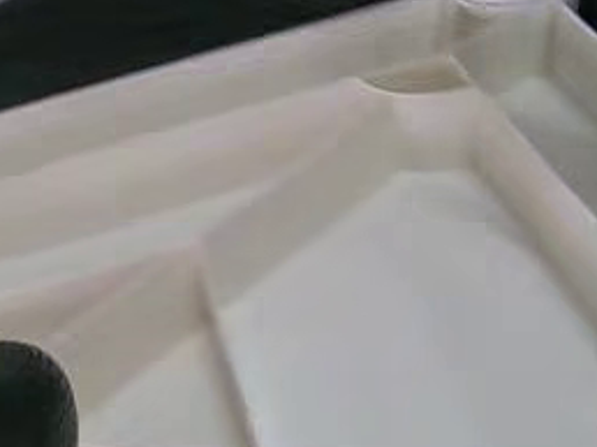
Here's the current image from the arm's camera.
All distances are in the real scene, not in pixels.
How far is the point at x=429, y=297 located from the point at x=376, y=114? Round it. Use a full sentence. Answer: The distance separating the point at x=429, y=297 and the point at x=376, y=114 is roughly 8 cm.
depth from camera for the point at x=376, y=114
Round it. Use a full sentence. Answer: In camera coordinates, the point at x=376, y=114 has a depth of 33 cm.
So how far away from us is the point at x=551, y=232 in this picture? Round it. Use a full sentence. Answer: The camera is separated from the point at x=551, y=232 by 27 cm.
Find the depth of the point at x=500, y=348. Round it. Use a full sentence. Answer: The picture puts the point at x=500, y=348 at a depth of 25 cm.
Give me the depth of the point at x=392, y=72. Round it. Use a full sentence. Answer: The estimated depth of the point at x=392, y=72 from the camera is 34 cm.
